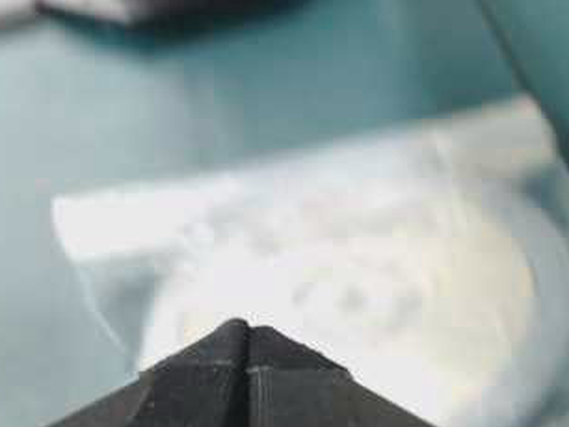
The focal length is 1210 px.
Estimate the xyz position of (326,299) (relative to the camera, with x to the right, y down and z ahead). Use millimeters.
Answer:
(17, 35, 492)

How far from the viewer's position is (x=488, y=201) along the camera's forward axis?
0.511 meters

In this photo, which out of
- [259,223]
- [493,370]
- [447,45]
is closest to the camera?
[493,370]

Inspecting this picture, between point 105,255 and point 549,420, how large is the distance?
22.2 centimetres

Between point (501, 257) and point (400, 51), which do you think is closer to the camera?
point (501, 257)

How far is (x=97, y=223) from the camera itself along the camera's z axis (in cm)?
56.8

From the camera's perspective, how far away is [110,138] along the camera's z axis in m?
0.619

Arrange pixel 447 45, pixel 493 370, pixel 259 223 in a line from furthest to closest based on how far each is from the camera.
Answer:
pixel 447 45 → pixel 259 223 → pixel 493 370

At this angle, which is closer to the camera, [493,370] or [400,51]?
[493,370]

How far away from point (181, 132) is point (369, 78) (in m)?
0.097

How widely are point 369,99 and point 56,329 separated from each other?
18.9 centimetres

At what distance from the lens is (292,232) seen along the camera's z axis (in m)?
0.529

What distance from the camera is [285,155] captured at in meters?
0.576

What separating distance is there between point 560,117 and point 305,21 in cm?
16.6

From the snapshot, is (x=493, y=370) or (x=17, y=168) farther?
(x=17, y=168)

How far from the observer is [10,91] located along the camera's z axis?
673 millimetres

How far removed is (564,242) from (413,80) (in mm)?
143

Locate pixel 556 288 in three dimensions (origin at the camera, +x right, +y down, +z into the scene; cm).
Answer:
(10.5, 2.9, 46.6)

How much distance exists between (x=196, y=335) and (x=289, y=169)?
0.105 meters

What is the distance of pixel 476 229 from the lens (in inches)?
19.71

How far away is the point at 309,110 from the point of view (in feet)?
1.958

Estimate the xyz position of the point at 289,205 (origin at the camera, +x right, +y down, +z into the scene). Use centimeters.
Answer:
(0.2, -0.4, 54.4)

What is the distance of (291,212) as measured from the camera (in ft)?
1.769
